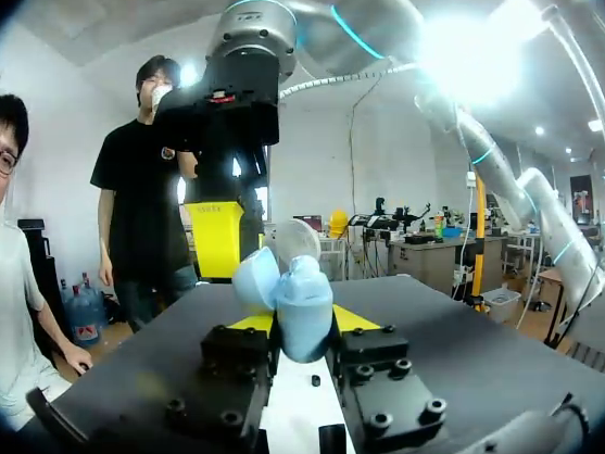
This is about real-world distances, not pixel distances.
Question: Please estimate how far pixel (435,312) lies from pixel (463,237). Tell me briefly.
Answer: The distance separating pixel (435,312) and pixel (463,237) is roughly 174.3 cm.

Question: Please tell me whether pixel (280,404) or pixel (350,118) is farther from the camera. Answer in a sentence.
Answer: Measured from the camera, the farther of pixel (280,404) and pixel (350,118) is pixel (350,118).

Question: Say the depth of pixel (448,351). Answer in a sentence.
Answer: The estimated depth of pixel (448,351) from the camera is 24.9 cm.

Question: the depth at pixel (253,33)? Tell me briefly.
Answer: Pixel (253,33) lies at roughly 14.3 cm from the camera.

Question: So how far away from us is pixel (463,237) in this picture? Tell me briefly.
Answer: The distance from the camera to pixel (463,237) is 168.4 cm.

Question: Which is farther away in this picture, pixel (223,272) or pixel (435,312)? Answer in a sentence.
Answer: In terms of distance to the camera, between pixel (223,272) and pixel (435,312) the larger belongs to pixel (435,312).

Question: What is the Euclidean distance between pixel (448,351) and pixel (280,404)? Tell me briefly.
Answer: The 3D distance between pixel (448,351) and pixel (280,404) comes to 24.4 cm.

